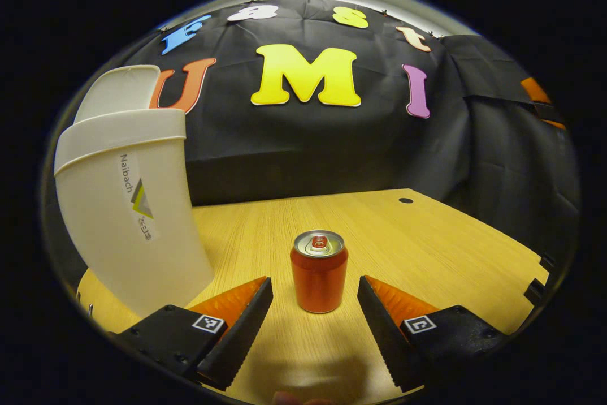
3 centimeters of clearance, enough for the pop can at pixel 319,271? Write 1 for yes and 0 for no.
0
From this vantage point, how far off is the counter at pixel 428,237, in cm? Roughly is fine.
Roughly 35 centimeters
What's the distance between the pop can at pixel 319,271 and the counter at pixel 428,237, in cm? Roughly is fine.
Roughly 31 centimeters
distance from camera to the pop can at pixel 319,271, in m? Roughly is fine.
Roughly 0.16 meters
